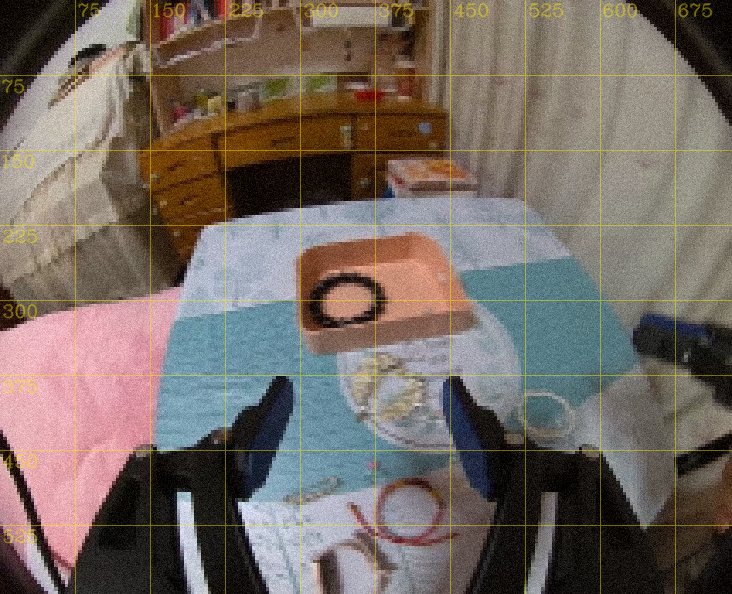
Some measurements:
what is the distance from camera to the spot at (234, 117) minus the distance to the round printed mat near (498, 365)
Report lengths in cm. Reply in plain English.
The additional distance from the camera to the spot at (234, 117), beyond the round printed mat near (498, 365), is 51.5 cm.
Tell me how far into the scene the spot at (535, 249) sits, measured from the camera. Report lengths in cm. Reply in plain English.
Relative to the camera, the spot at (535, 249) sits at a depth of 41.9 cm.
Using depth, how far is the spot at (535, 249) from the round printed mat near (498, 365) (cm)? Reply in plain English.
In the real scene, the spot at (535, 249) and the round printed mat near (498, 365) are separated by 25.9 cm, point to point.
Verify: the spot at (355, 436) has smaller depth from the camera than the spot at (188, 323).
Yep.
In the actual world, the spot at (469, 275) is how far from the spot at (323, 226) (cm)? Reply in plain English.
As the crow flies, the spot at (469, 275) to the spot at (323, 226) is 23.8 cm.
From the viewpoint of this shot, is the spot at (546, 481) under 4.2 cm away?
Nope.
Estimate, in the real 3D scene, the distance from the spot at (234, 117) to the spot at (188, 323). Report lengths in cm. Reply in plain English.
The vector from the spot at (234, 117) to the spot at (188, 323) has a length of 93.6 cm.
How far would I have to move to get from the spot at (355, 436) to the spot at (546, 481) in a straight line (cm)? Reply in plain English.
The segment joining the spot at (355, 436) and the spot at (546, 481) has a length of 20.7 cm.
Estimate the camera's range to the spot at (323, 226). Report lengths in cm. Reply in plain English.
The z-distance from the camera to the spot at (323, 226) is 43.6 cm.
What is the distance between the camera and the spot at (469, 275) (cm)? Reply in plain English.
The camera's distance to the spot at (469, 275) comes out to 37.3 cm.
